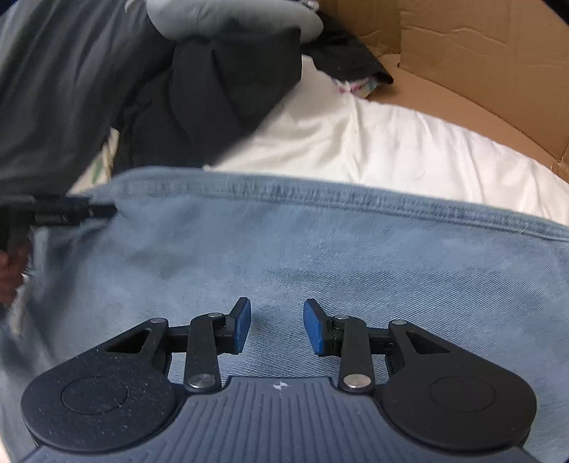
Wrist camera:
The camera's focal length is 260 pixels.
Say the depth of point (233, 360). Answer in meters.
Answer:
That's 0.139 meters.
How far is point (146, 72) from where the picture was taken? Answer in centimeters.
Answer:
Point (146, 72) sits about 27.1 centimeters away.
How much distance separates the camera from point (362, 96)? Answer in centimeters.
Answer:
Approximately 29.4 centimeters.
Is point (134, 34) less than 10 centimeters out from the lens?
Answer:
No
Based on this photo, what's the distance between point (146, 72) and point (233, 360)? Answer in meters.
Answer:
0.357 meters
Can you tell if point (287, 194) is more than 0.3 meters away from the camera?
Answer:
No
